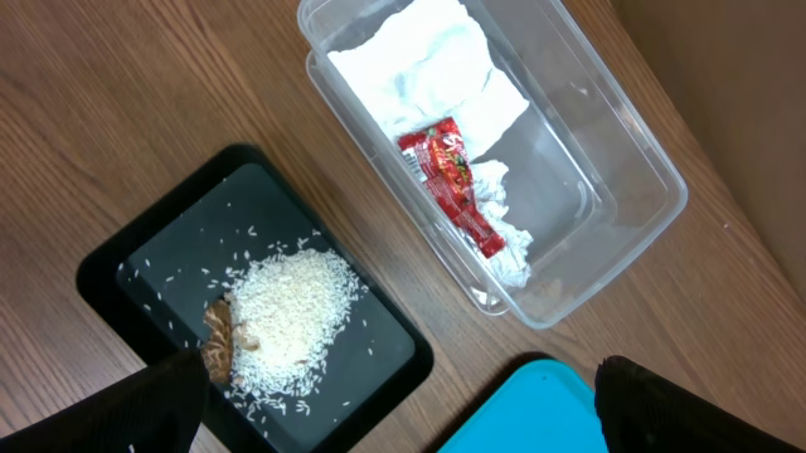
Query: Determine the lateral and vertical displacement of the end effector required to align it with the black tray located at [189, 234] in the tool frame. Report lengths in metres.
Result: The sideways and vertical offset from the gripper's axis to the black tray located at [189, 234] is 0.200 metres to the left and 0.099 metres down.
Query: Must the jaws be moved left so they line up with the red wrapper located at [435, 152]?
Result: nope
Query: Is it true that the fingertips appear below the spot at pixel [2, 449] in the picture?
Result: Nope.
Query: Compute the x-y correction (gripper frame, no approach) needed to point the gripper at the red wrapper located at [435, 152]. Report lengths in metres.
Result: It's 0.027 metres to the right and 0.031 metres down.
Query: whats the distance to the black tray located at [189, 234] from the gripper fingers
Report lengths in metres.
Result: It measures 0.346 metres.
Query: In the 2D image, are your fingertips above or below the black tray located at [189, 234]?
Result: The fingertips appear below the black tray located at [189, 234] in the 2D image.
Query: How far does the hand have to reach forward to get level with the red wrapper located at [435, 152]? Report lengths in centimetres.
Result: 29.8 centimetres along the approach axis.
